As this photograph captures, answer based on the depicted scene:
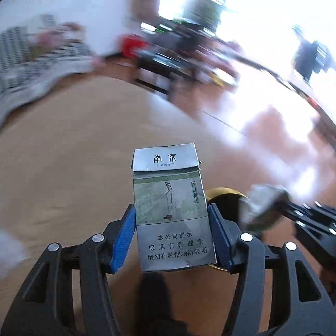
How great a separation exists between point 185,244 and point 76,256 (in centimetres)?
6.9

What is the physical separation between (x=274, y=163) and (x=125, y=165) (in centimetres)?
102.7

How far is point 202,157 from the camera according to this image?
0.286 meters

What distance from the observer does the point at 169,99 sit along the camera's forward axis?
45.11 inches

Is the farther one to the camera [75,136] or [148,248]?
[75,136]

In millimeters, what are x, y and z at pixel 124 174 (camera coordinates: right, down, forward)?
(-69, 10, 249)

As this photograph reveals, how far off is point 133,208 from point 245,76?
2428 mm

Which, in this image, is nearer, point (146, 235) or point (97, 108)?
point (146, 235)

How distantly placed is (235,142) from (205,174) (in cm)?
80.9

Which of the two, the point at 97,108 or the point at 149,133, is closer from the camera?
the point at 149,133

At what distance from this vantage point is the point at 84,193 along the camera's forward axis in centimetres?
22.2

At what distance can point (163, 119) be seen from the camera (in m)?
0.333

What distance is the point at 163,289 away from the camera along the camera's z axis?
7.18 inches

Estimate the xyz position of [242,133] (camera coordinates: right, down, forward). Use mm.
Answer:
(535, -247, 1034)

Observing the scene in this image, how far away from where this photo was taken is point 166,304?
172 millimetres

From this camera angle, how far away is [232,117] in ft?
3.710

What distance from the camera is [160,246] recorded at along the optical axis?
9.8cm
